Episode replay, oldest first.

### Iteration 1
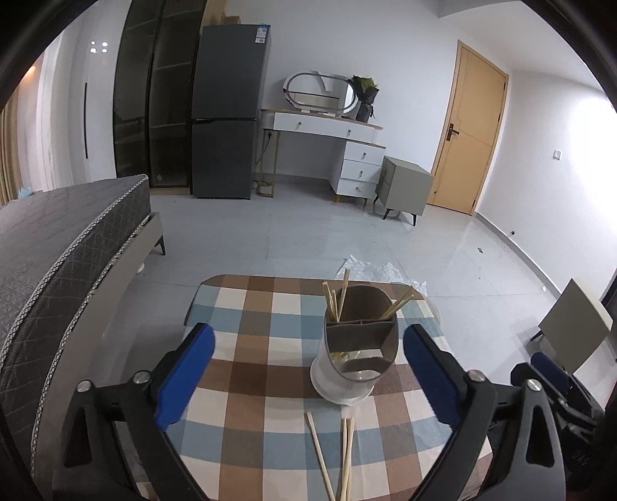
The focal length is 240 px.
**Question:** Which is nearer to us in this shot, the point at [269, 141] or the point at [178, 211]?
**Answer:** The point at [178, 211].

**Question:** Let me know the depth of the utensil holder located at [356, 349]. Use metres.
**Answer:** 0.34 m.

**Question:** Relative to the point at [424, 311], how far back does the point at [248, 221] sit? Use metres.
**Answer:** 0.97 m.

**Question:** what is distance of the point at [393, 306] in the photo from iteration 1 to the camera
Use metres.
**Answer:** 0.32 m.


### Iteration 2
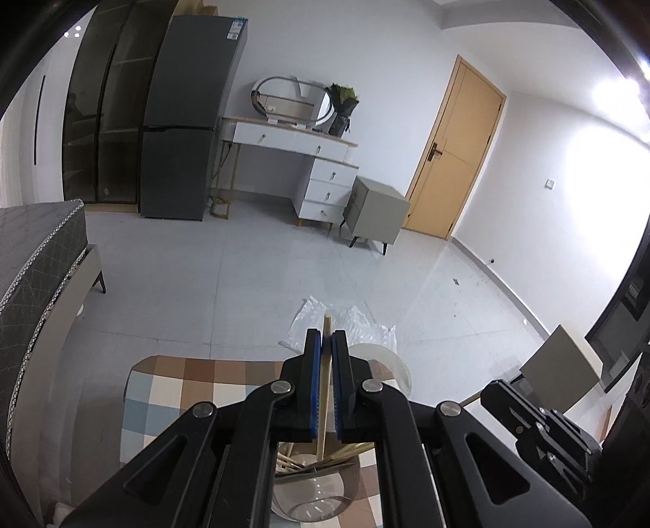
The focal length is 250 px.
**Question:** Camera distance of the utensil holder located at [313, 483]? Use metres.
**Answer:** 0.24 m.

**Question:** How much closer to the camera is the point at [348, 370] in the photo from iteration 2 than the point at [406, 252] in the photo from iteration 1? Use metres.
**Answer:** 1.42 m.

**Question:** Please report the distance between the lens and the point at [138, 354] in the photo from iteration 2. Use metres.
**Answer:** 0.70 m.

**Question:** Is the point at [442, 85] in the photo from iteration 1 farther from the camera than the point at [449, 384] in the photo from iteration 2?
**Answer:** Yes.

